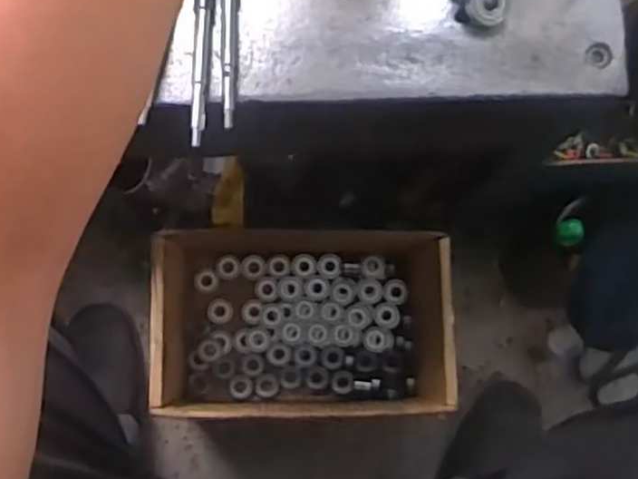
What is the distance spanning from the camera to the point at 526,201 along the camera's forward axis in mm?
789

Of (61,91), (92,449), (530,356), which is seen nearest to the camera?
(61,91)

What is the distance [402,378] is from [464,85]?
0.424 metres

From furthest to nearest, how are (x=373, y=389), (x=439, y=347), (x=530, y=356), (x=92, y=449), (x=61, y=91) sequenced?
(x=530, y=356) → (x=373, y=389) → (x=439, y=347) → (x=92, y=449) → (x=61, y=91)

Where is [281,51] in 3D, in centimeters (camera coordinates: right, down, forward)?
(-2.7, -13.5, 51.7)

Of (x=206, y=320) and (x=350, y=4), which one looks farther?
(x=206, y=320)

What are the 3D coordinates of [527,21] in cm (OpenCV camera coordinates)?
(15.4, -16.1, 53.7)

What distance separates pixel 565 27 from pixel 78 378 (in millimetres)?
440

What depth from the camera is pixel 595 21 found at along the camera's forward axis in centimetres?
53.9

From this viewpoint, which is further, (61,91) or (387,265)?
(387,265)

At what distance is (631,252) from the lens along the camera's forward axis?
0.753 metres

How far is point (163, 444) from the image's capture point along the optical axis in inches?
33.36

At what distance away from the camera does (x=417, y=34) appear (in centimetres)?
52.9

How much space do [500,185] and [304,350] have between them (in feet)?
0.990

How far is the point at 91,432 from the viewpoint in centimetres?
50.9

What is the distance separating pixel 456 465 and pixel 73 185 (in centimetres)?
74.5

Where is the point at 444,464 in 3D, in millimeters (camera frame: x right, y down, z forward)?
(154, 278, 873)

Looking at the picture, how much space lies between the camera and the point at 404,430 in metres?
0.878

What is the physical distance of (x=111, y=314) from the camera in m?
0.866

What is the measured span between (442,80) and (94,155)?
338 millimetres

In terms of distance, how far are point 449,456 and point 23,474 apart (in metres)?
0.718

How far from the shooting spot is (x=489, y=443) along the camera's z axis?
87.4 centimetres

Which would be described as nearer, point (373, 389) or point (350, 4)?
point (350, 4)
